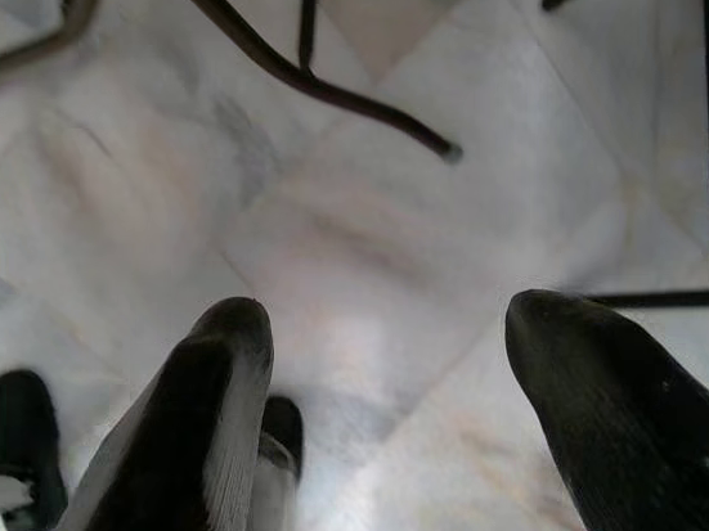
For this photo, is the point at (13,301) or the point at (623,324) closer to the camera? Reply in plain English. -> Closer: the point at (623,324)
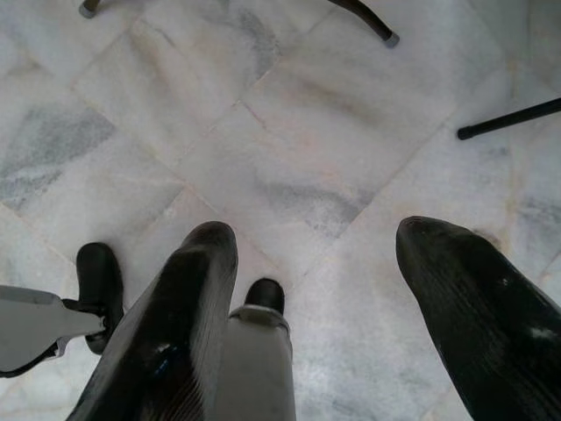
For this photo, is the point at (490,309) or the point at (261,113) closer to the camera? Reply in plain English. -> Closer: the point at (490,309)
